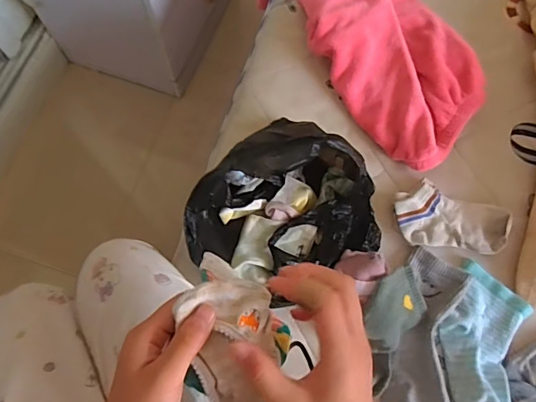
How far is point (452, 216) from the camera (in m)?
0.580
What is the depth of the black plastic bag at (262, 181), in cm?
52.8
